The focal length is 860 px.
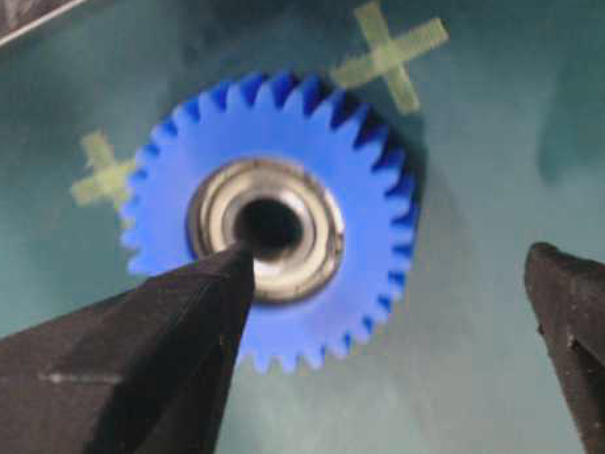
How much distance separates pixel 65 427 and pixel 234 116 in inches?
4.40

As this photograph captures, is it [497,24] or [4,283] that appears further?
[4,283]

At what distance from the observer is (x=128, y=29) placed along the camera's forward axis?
7.83 inches

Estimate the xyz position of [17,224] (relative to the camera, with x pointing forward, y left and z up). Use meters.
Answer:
(0.222, 0.073, 0.001)

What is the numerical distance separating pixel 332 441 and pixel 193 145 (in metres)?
0.09

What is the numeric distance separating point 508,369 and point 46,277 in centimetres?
12.0

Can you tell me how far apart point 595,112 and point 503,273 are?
1.66 inches

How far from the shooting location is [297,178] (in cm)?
18.9

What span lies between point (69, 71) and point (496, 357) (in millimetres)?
123

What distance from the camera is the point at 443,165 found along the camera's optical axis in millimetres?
193

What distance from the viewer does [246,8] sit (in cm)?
19.1

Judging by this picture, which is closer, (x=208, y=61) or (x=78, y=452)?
(x=78, y=452)

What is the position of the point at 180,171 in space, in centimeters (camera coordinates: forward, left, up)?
(19.2, 2.7, 1.2)

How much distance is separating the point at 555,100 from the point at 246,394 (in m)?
0.11

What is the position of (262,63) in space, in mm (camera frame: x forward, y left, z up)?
(194, 9, 37)

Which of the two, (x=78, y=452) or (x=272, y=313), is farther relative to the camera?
(x=272, y=313)

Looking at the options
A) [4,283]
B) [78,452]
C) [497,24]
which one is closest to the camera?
[78,452]

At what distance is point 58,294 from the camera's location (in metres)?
0.23

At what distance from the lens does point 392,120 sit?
19.2 centimetres

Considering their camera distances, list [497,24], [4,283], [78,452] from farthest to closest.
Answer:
[4,283] → [497,24] → [78,452]

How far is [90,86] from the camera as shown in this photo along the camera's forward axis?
8.09 inches

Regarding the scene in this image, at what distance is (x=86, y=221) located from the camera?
8.58 inches

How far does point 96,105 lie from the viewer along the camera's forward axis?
0.21 metres
